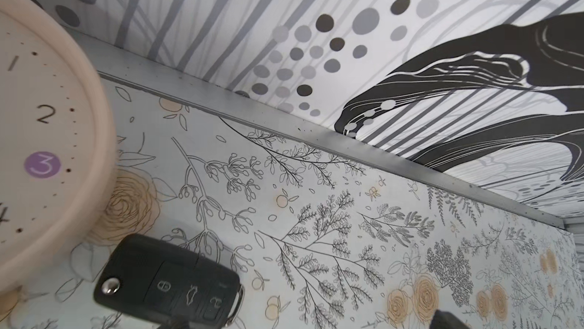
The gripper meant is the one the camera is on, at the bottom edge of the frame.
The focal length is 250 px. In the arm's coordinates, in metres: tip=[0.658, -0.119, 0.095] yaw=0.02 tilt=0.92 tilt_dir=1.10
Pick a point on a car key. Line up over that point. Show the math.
Car key: pixel (167, 285)
Spot straight below the gripper: (243, 301)
Gap right in the picture ≈ -0.045 m
Gap up in the picture ≈ 0.011 m
Picture right, in the arm's axes = (cos(yaw), sin(yaw)) = (cos(0.02), sin(0.02)) = (1.000, 0.020)
Picture up, in the arm's axes = (-sin(yaw), cos(yaw)) = (-0.020, 1.000)
Move = gap right × picture right + gap up × picture up = -0.045 × (1.000, 0.020) + 0.011 × (-0.020, 1.000) = (-0.045, 0.010) m
Goal = tip + move = (0.658, -0.119) + (-0.045, 0.010) = (0.613, -0.109) m
Length of the move = √((-0.045)² + 0.010²) = 0.046 m
Already lined up (within 0.02 m)? 0.046 ≥ 0.02, so no
